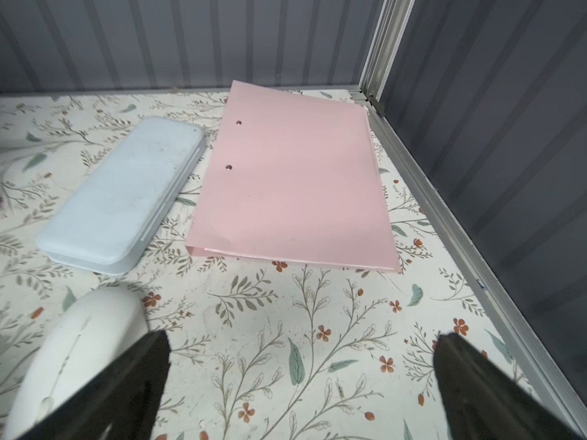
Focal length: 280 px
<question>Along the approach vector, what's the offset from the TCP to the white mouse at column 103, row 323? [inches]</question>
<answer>3.7</answer>
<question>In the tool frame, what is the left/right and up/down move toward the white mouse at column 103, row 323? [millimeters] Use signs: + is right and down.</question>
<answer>[-163, 106]</answer>
